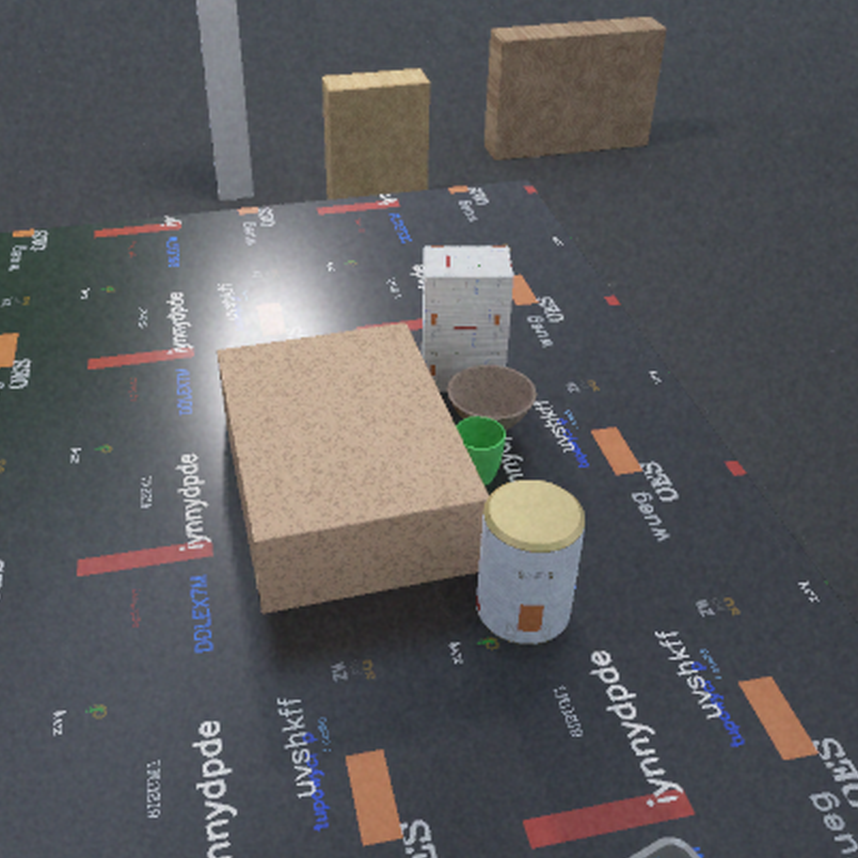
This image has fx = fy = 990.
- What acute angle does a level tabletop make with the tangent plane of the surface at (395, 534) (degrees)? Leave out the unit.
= 90
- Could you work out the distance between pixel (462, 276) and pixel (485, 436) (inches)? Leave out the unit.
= 6
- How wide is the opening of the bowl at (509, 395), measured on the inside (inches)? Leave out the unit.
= 3
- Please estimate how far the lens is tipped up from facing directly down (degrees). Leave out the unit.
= 50
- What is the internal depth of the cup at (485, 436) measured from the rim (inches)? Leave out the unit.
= 2
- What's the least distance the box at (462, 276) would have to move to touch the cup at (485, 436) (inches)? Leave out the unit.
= 4
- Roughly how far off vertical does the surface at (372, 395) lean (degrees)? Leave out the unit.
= 90
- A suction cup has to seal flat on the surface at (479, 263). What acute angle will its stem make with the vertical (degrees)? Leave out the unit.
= 0
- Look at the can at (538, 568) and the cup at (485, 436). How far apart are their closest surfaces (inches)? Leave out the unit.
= 4
